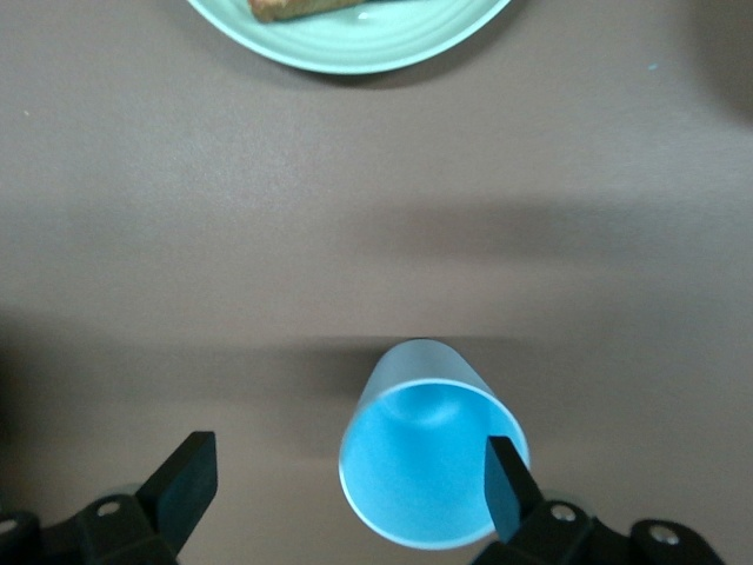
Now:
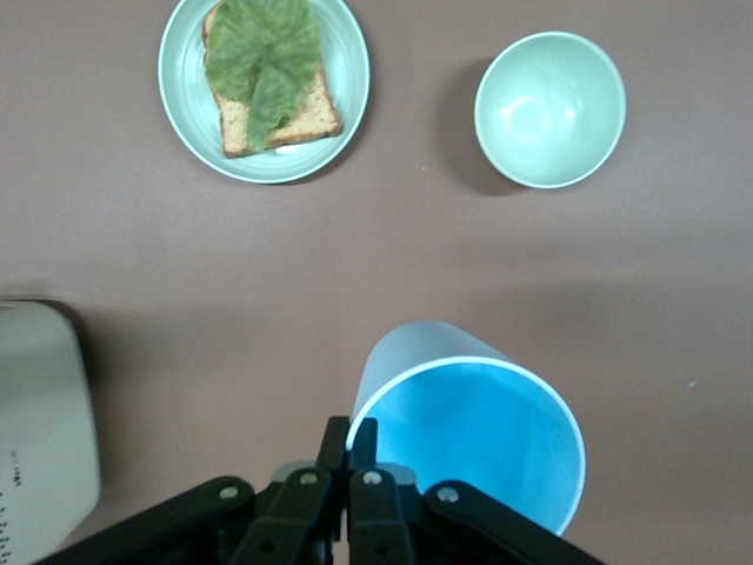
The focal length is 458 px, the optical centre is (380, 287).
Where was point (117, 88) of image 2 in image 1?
out of view
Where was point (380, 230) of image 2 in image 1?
[548, 188]
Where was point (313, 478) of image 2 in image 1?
on the gripper
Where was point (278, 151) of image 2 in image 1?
[359, 14]
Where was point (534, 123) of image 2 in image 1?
out of view
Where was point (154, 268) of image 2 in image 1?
[111, 240]
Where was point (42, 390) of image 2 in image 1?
out of view
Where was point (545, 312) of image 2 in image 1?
out of view
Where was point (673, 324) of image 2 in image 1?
out of view
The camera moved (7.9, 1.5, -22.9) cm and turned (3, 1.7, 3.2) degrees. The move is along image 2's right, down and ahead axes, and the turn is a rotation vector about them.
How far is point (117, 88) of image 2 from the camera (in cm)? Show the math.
Match in image 1: out of view, so can't triangulate
Estimated depth ≈ 45.2 cm
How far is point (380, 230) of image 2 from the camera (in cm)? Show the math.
Match in image 1: (548, 188)
Lens distortion: small
Corrected for the turn = (548, 188) rotated by (-3, -1.7, -3.2) degrees = (526, 205)
Parallax in x = 526 − 380 = 146 px
Pixels from centre = 526 − 380 = 146 px
Depth = (focal length × move right − pixels from centre × move ahead) ÷ parallax = (458 × 7.9 − 146 × (-22.9)) ÷ 146 = (3618.2 − (-3343.4)) ÷ 146 = 6961.6 ÷ 146 = 47.7 cm
